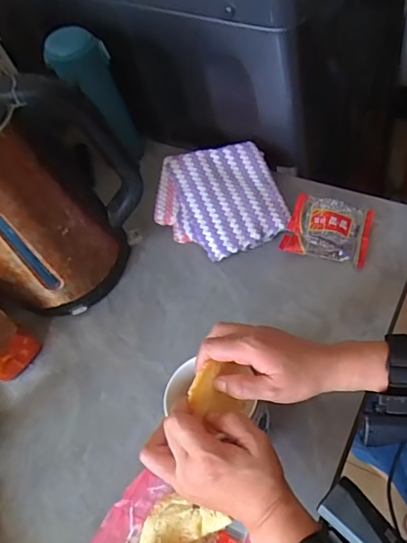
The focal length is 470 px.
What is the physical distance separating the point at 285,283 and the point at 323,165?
929 mm

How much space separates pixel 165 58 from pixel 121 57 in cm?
7.0

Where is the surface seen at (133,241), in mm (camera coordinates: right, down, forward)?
(-79, -34, 663)

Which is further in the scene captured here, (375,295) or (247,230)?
(247,230)

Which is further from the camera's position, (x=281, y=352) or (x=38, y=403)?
(x=38, y=403)

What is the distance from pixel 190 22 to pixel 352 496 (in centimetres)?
54.6

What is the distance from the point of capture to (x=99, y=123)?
53.3cm

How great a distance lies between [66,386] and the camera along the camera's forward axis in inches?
23.02

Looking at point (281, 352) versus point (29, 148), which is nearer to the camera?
point (281, 352)

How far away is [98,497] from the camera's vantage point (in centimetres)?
49.3

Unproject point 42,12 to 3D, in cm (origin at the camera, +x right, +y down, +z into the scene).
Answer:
(-19.0, -33.0, 71.9)

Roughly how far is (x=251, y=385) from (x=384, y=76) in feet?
3.450

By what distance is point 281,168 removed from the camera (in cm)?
71.7

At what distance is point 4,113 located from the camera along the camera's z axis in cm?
48.6

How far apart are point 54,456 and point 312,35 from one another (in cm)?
94.9

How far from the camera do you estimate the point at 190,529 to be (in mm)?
432

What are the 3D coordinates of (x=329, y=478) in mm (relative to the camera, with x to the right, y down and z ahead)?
(131, 213, 440)

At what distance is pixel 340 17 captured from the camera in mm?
963

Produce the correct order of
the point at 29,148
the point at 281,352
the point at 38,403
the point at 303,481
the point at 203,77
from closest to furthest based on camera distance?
the point at 281,352 < the point at 303,481 < the point at 29,148 < the point at 38,403 < the point at 203,77

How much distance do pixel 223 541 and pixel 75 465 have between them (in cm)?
18.3

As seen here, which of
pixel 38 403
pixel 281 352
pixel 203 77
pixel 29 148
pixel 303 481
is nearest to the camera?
pixel 281 352

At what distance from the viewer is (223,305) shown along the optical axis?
1.931 ft

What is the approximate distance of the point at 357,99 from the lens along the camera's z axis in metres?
1.223
